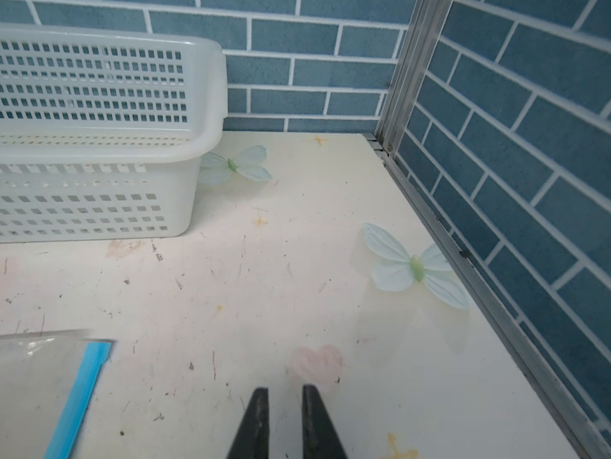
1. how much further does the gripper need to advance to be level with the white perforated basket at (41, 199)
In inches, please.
5.6
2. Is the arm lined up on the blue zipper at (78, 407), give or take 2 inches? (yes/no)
no
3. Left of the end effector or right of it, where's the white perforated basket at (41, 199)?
left
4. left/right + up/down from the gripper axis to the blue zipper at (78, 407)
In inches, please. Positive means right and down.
-4.8, 3.1
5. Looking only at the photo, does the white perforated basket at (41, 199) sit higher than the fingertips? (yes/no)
yes
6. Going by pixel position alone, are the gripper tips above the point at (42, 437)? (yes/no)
yes
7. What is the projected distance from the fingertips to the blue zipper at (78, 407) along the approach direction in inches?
2.0
